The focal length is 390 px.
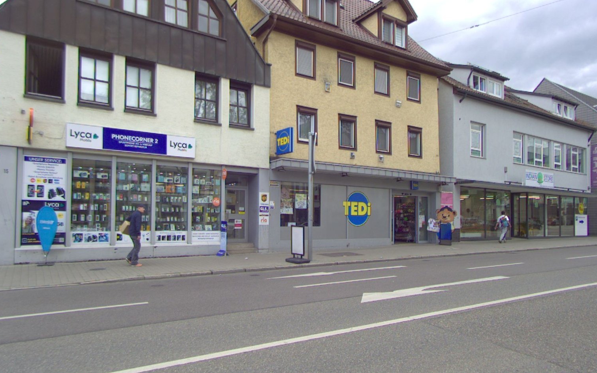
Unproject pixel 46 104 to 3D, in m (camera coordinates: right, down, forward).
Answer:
(-7.32, -2.28, 10.93)

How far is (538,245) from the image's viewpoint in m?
20.2

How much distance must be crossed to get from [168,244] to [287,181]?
5.64 m

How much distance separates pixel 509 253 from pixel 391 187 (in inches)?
231

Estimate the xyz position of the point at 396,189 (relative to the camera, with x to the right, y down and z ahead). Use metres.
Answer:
(4.86, 0.14, 19.85)

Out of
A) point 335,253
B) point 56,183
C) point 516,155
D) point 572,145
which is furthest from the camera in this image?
point 572,145

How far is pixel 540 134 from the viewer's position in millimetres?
27946

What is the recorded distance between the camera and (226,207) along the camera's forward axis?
15046mm

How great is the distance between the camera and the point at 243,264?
36.4 feet

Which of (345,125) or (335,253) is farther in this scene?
(345,125)

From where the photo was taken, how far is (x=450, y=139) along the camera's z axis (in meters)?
22.1

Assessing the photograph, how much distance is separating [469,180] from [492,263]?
10.8 meters

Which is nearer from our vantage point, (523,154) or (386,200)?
(386,200)

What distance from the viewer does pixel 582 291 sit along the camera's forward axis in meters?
7.58

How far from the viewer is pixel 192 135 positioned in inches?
524

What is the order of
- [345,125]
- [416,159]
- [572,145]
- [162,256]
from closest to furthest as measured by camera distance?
1. [162,256]
2. [345,125]
3. [416,159]
4. [572,145]

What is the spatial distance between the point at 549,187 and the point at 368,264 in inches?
799

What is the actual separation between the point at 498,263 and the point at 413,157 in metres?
8.96

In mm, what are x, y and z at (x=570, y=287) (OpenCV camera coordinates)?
(5285, 1905, 7891)

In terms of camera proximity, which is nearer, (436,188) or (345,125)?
(345,125)

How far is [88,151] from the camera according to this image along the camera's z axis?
11.7 m

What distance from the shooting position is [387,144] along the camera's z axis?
19.2 metres

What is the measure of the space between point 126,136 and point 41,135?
91.5 inches
